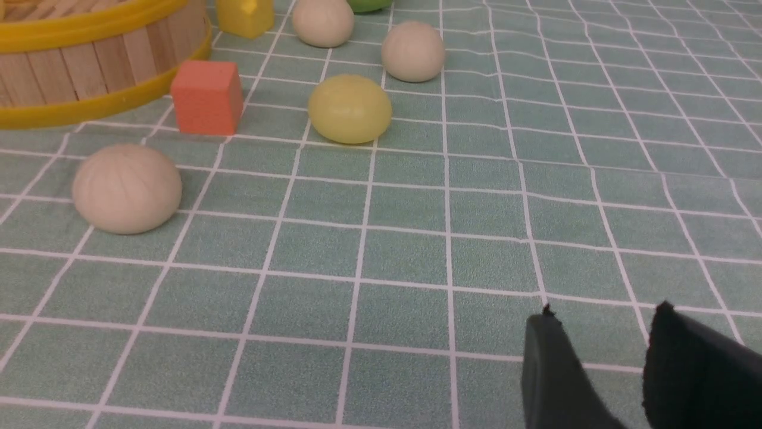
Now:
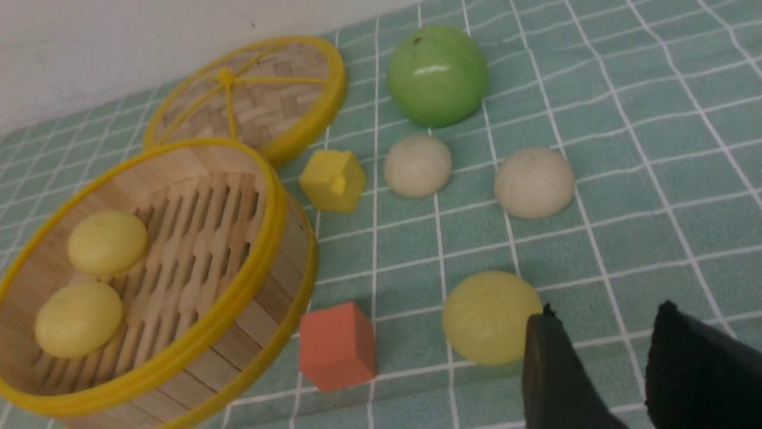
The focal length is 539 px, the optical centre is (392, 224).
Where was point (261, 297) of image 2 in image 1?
[152, 33]
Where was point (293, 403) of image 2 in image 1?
[149, 132]
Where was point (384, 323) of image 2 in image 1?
[254, 107]
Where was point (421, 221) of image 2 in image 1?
[313, 60]
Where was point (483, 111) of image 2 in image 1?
[390, 15]
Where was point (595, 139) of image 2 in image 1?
[467, 52]
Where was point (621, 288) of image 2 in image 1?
[452, 128]
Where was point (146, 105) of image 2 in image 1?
out of view
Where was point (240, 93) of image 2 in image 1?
out of view
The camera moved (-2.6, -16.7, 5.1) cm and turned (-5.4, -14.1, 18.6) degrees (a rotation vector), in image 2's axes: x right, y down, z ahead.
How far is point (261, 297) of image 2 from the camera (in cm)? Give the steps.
Match in image 1: (152, 33)
Lens distortion: small
Without the rotation = (152, 33) rotated by (5.4, 14.1, -18.6) degrees = (239, 56)
Parallax in y = 56 - 297 = -241 px
Pixels from centre = 56 - 224 = -168 px
Depth = (focal length × move down - pixels from centre × move ahead) / parallax = (539 × (-16.7) - (-168) × 5.1) / (-241) = (-9001.3 - (-856.8)) / (-241) = -8144.5 / (-241) = 33.8 cm
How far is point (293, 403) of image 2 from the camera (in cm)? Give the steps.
Match in image 1: (149, 132)
Lens distortion: small
Without the rotation = (149, 132) rotated by (5.4, 14.1, -18.6) degrees = (268, 146)
Parallax in y = 146 - 403 = -257 px
Pixels from centre = 146 - 224 = -78 px
Depth = (focal length × move down - pixels from centre × move ahead) / parallax = (539 × (-16.7) - (-78) × 5.1) / (-257) = (-9001.3 - (-397.8)) / (-257) = -8603.5 / (-257) = 33.5 cm
